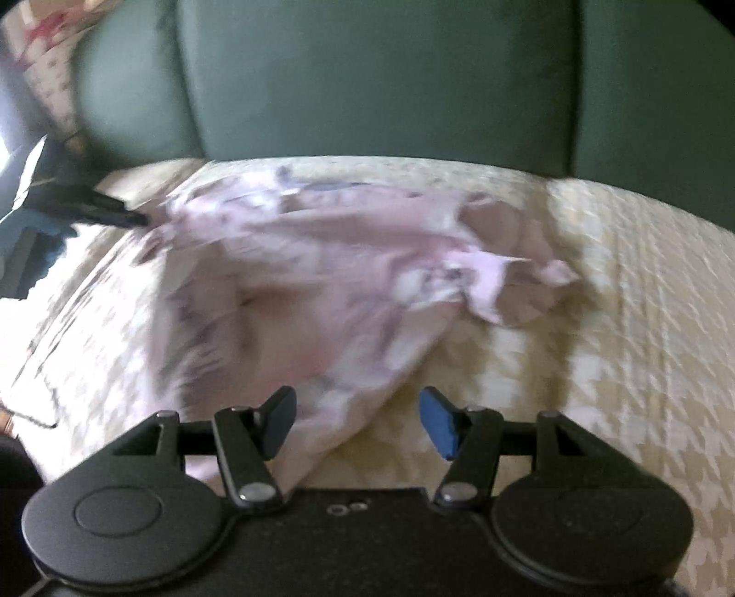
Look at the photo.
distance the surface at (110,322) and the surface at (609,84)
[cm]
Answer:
61.9
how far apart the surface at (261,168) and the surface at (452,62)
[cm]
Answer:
32.6
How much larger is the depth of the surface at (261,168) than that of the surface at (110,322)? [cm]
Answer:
17.2
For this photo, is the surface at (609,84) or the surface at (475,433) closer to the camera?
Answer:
surface at (475,433)
